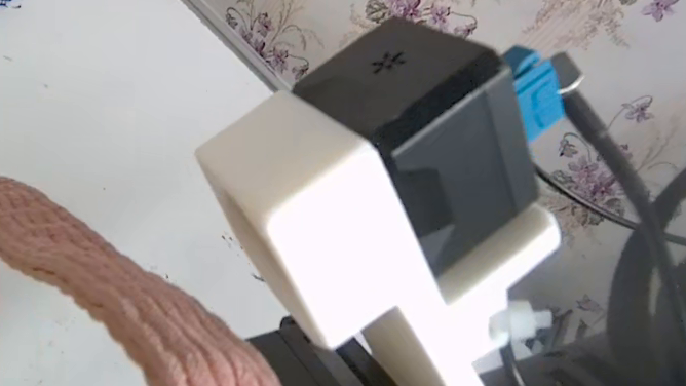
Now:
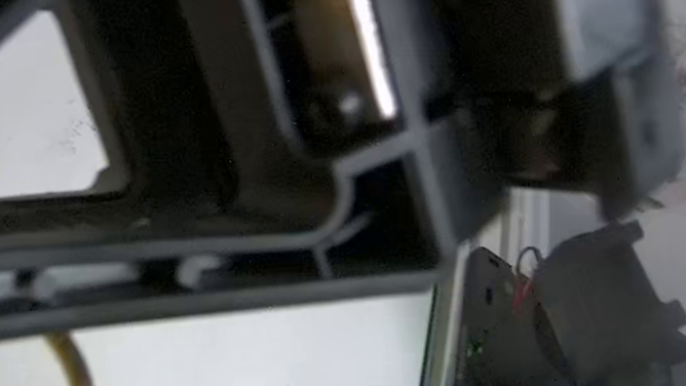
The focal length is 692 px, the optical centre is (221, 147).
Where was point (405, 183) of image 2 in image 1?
moved
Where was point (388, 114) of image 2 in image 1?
moved
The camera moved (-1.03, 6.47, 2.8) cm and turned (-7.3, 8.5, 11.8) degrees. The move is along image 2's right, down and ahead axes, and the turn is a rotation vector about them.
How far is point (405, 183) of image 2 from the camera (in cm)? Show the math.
In image 1: it moved, so can't triangulate
Depth by eye ~ 8.2 cm
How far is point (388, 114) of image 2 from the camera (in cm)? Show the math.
In image 1: it moved, so can't triangulate
Depth by eye ~ 8.0 cm
